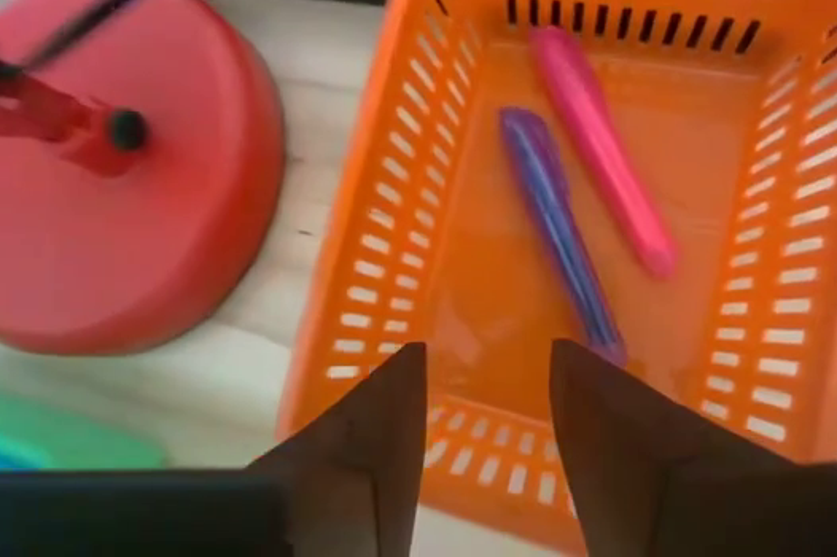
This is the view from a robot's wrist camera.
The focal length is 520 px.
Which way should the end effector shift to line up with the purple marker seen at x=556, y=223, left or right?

right

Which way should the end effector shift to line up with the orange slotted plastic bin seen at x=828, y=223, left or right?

right

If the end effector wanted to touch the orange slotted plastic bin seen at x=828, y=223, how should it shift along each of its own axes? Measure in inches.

right 2.9 in, up 1.1 in, forward 0.5 in

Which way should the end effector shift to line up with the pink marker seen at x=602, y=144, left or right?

right

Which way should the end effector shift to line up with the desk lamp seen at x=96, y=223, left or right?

left

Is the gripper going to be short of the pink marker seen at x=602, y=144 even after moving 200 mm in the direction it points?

no

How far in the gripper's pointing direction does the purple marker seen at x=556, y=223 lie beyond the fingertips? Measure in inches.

around 2.4 in

